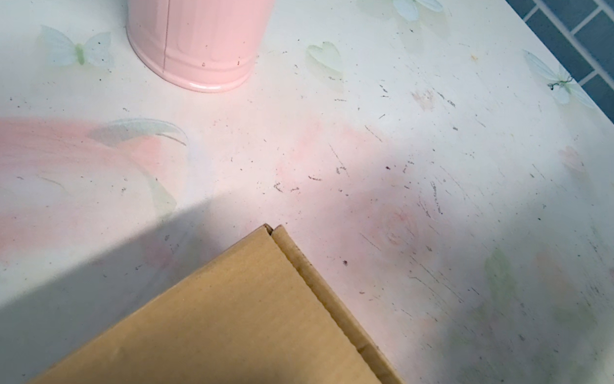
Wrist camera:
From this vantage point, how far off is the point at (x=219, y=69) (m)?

Roughly 0.228 metres from the viewpoint.

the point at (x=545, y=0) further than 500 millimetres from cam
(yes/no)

yes

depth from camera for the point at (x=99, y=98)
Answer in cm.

That's 19.7 centimetres.

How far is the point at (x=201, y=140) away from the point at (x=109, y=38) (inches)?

Estimated: 3.6 inches.

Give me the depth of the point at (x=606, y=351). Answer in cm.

About 29.0 centimetres from the camera.

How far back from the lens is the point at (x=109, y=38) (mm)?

It's roughly 224 millimetres from the lens.

